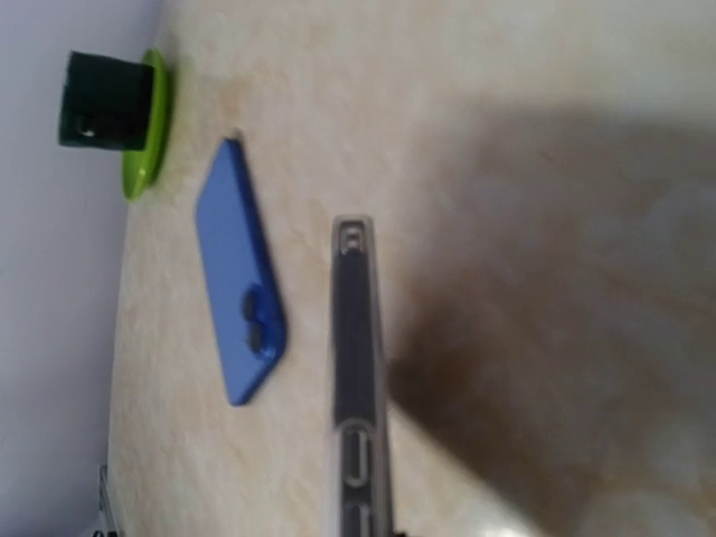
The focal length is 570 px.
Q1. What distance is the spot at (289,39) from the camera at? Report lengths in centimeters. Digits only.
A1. 27.8

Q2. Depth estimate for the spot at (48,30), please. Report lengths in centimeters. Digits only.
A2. 54.4

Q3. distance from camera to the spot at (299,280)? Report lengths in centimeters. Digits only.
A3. 25.1

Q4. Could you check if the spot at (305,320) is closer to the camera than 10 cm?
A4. nope

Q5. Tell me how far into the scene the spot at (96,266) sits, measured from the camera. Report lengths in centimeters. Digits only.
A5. 65.8

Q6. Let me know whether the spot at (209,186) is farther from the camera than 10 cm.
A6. yep

